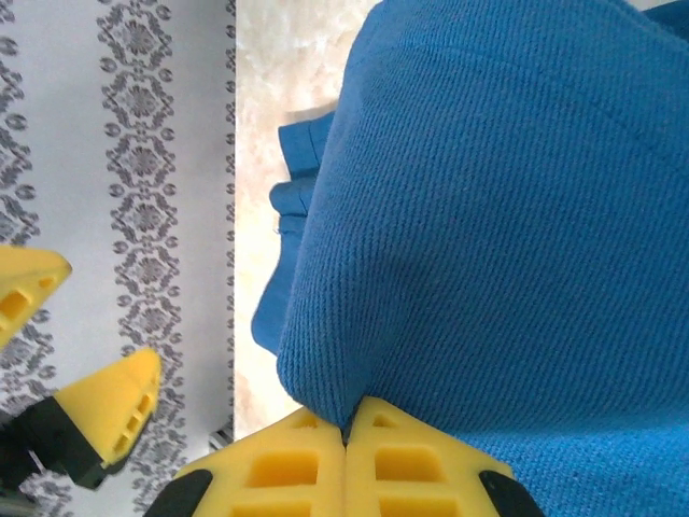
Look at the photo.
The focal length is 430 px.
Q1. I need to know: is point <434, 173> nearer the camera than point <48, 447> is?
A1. Yes

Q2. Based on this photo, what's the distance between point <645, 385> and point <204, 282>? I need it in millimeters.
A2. 490 millimeters

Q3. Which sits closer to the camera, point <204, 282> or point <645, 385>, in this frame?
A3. Point <645, 385>

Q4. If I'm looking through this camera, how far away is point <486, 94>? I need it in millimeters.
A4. 95 millimeters

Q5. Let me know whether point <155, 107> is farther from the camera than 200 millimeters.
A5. Yes

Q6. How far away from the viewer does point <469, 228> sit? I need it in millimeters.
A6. 94 millimeters

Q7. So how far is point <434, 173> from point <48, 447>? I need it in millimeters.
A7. 262 millimeters

